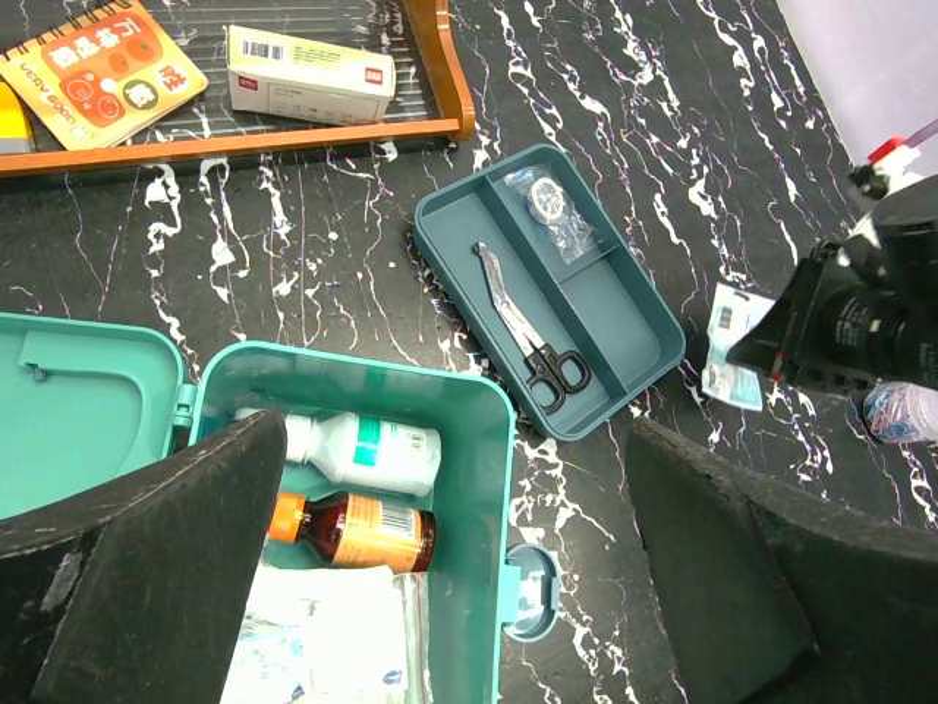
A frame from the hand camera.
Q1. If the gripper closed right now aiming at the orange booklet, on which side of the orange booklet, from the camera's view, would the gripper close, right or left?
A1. Right.

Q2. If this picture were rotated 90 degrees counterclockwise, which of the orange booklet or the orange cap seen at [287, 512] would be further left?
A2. The orange booklet.

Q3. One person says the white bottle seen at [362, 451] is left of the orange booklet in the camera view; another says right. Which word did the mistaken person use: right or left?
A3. Left.

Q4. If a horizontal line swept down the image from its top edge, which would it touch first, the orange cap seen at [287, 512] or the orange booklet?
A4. The orange booklet.

